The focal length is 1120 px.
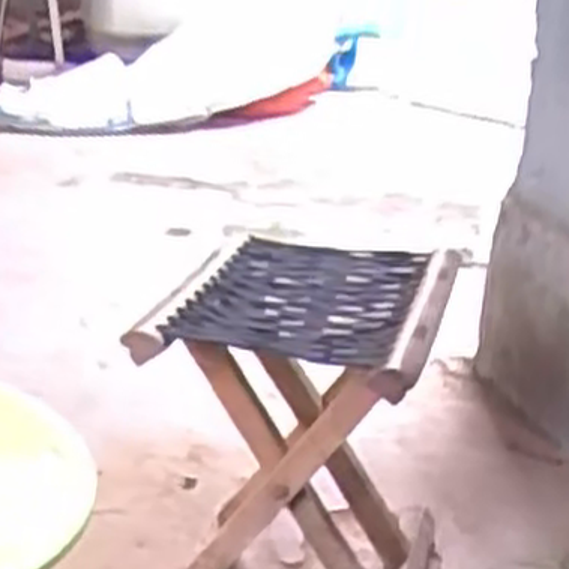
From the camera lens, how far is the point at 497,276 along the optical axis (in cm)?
152.4

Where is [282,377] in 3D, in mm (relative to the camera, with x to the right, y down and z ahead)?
(-1, 85, 1015)

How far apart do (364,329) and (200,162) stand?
163.7 cm

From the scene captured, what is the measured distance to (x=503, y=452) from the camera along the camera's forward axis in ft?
4.72

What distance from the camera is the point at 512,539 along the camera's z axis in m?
1.16

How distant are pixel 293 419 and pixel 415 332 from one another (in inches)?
8.37

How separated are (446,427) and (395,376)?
722 mm

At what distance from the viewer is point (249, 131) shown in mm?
2673

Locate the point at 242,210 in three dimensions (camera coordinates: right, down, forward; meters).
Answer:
(-0.087, -0.150, 2.384)

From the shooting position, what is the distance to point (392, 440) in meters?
1.57

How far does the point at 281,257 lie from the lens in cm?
108.5

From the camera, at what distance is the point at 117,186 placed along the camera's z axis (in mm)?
2417

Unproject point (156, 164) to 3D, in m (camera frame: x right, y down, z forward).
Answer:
(-0.284, -0.263, 2.556)

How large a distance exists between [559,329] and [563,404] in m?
0.10

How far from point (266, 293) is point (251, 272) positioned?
3.9cm

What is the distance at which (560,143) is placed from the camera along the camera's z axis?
1.39m

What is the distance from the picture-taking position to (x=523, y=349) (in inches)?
55.99
